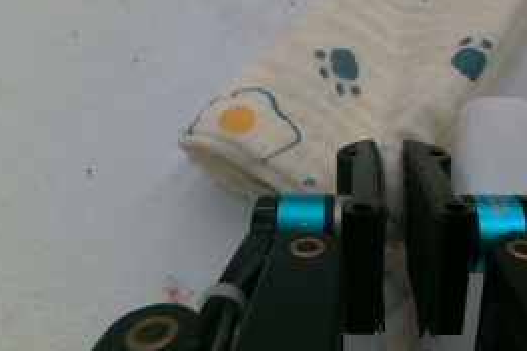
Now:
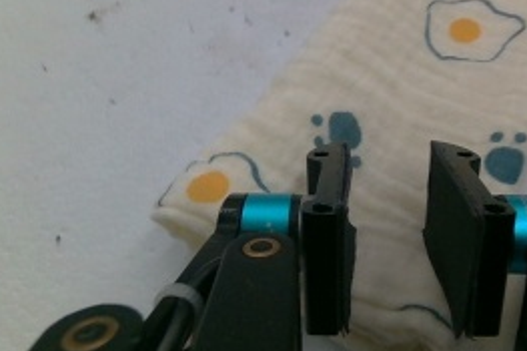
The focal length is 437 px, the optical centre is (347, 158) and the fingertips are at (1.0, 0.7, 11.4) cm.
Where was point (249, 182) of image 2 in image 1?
[271, 114]
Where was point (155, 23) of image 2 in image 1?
out of view
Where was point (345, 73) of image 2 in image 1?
[342, 19]
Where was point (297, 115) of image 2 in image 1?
[302, 51]
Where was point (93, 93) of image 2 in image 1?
[118, 54]
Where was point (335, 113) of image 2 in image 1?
[335, 50]
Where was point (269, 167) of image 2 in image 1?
[284, 97]
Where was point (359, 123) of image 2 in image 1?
[356, 60]
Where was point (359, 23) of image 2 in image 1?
out of view
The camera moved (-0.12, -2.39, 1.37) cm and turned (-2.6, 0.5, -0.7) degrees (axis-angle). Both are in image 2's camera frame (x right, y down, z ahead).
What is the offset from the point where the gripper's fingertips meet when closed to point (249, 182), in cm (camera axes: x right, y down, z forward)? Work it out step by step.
Match in image 1: (271, 114)
Lens distortion: small
With the camera's turn undone = (271, 114) rotated by (2.6, -0.5, 0.7) degrees = (267, 93)
Parallax in y = 93 − 182 = -89 px
Pixels from centre = 93 − 158 = -65 px
Depth = (focal length × move down − pixels from centre × move ahead) ÷ parallax = (437 × (-2.39) − (-65) × 1.37) ÷ (-89) = (-1044.43 − (-89.05)) ÷ (-89) = -955.38 ÷ (-89) = 10.7 cm
Right of the camera = (x − centre x) × depth ÷ focal length = (249 − 347) × 10.7 ÷ 437 = -2.4 cm
Down from the camera = (y − centre y) × depth ÷ focal length = (182 − 158) × 10.7 ÷ 437 = 0.6 cm
Offset = (right, down, depth) − fingertips = (-2.4, 0.6, 10.7) − (1.0, 0.7, 11.4) = (-3.4, -0.1, -0.7) cm
Would closing now pinch that exact spot? maybe
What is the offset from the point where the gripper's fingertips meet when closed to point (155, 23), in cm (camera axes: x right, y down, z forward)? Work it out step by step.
Match in image 1: out of view, so can't triangulate
Depth ≈ 16.3 cm
Right of the camera = (x − centre x) × depth ÷ focal length = (155 − 347) × 16.3 ÷ 437 = -7.2 cm
Down from the camera = (y − centre y) × depth ÷ focal length = (23 − 158) × 16.3 ÷ 437 = -5.0 cm
Offset = (right, down, depth) − fingertips = (-7.2, -5.0, 16.3) − (1.0, 0.7, 11.4) = (-8.2, -5.7, 4.9) cm
Would closing now pinch that exact spot? no
